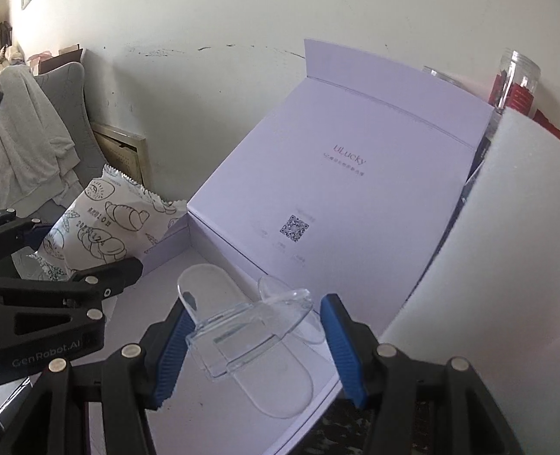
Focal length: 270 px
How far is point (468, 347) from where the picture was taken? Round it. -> 13 cm.
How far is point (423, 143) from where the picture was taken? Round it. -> 23 cm.
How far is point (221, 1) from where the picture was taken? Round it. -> 35 cm.
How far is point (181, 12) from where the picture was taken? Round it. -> 39 cm.
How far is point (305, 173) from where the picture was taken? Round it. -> 25 cm.
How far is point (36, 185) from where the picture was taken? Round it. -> 49 cm.
